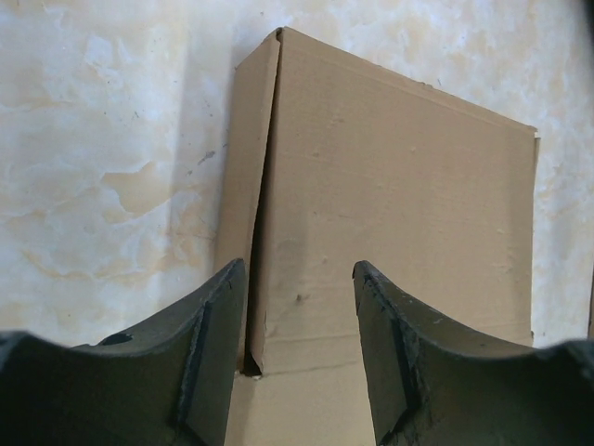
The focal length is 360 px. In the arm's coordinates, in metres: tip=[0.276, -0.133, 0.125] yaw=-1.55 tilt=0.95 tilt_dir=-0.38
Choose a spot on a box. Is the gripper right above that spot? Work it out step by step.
Box: at (357, 163)
Going straight down, the gripper lands at: (266, 259)
Offset right in the picture ≈ 0.062 m
Offset up in the picture ≈ 0.054 m
Picture right, in the arm's axes = (cos(yaw), sin(yaw)) = (cos(-1.55), sin(-1.55)) = (0.021, -1.000)
Picture up, in the arm's axes = (-sin(yaw), cos(yaw)) = (1.000, 0.021)
Move = offset right × picture right + offset up × picture up = 0.062 × (0.021, -1.000) + 0.054 × (1.000, 0.021) = (0.055, -0.061) m
New position = tip + move = (0.276, -0.133) + (0.055, -0.061) = (0.331, -0.194) m
Distance to move = √(0.055² + (-0.061)²) = 0.082 m
Lined up (within 0.02 m)? 0.082 ≥ 0.02, so no
